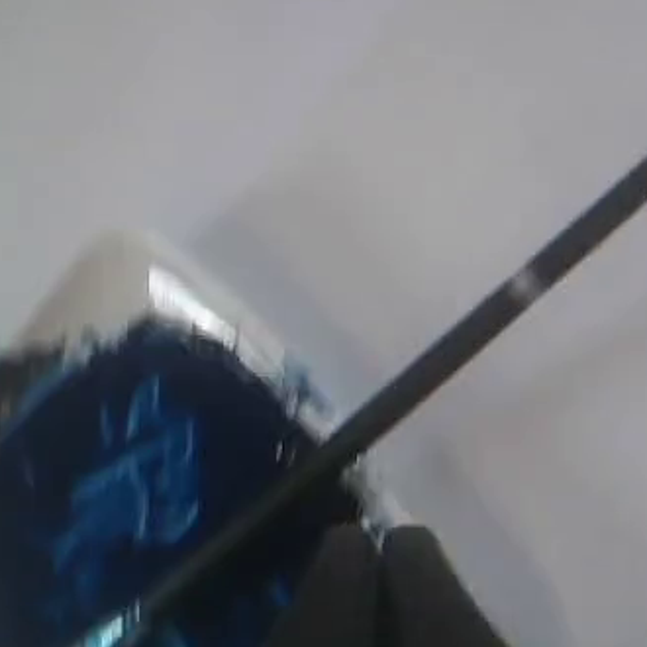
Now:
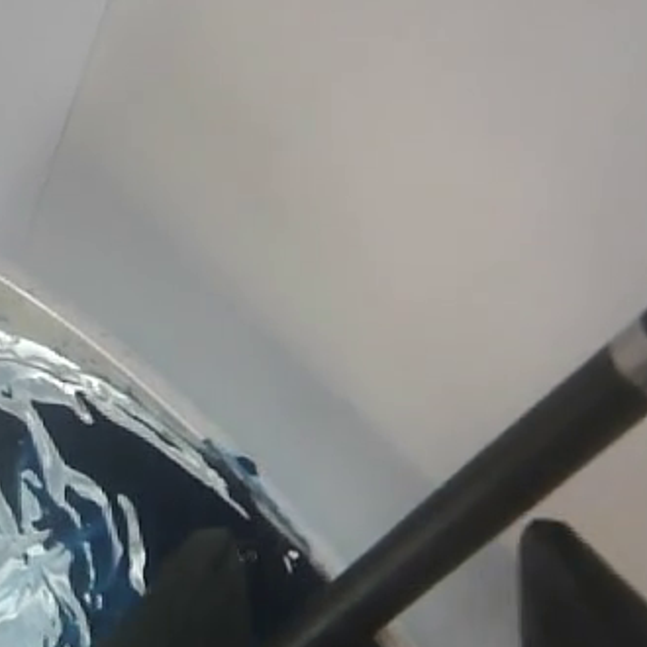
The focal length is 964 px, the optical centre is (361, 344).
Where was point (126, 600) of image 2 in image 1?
[188, 482]
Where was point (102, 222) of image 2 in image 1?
[239, 249]
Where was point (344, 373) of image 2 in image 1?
[364, 340]
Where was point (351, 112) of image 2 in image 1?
[401, 198]
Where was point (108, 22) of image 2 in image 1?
[277, 142]
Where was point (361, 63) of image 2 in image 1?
[411, 175]
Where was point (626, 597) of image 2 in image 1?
on the gripper
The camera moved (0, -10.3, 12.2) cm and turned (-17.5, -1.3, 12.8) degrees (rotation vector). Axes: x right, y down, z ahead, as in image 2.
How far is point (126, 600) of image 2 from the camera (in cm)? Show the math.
Same point in image 1: (188, 482)
Lens distortion: small
Without the rotation = (188, 482) rotated by (17.5, 1.3, -12.8) degrees = (213, 220)
Disparity in y = 220 - 600 = -380 px
Pixels from centre = 220 - 344 = -124 px
Depth = (focal length * move down - pixels from centre * move ahead) / disparity = (964 * (-10.3) - (-124) * 12.2) / (-380) = (-9929.2 - (-1512.8)) / (-380) = -8416.4 / (-380) = 22.1 cm
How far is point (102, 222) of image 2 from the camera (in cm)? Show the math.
Same point in image 1: (239, 249)
Lens distortion: small
Without the rotation = (239, 249) rotated by (17.5, 1.3, -12.8) degrees = (199, -34)
Disparity in y = -34 - 222 = -256 px
Pixels from centre = -34 - 344 = -378 px
Depth = (focal length * move down - pixels from centre * move ahead) / disparity = (964 * (-10.3) - (-378) * 12.2) / (-256) = (-9929.2 - (-4611.6)) / (-256) = -5317.6 / (-256) = 20.8 cm
